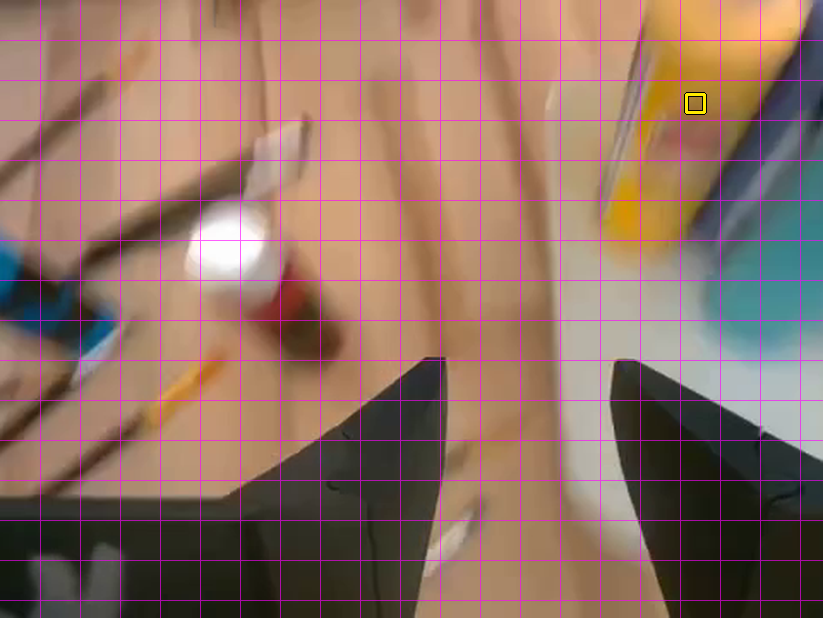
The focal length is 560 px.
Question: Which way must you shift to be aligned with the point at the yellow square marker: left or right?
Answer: Right

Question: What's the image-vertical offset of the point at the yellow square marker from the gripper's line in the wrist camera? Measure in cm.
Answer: Up by 5.6 centimetres

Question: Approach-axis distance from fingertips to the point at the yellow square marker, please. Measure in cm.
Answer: 11.0 centimetres

